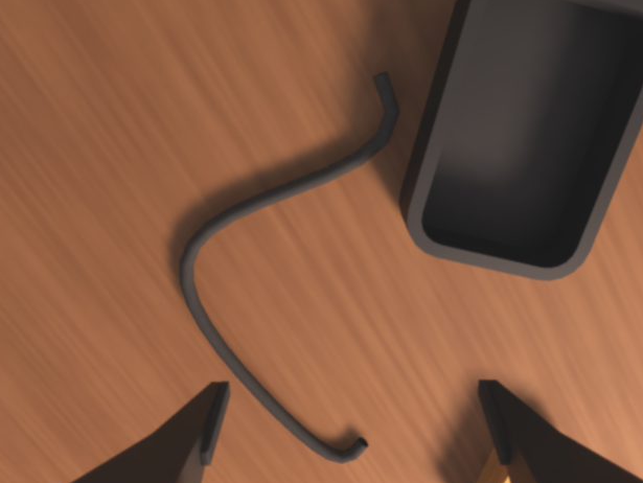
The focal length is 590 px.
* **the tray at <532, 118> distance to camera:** 22.0 cm.
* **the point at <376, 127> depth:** 22.4 cm.
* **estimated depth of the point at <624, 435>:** 27.5 cm.
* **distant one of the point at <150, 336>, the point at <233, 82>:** The point at <150, 336>.
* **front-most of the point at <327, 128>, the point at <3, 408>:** The point at <327, 128>.
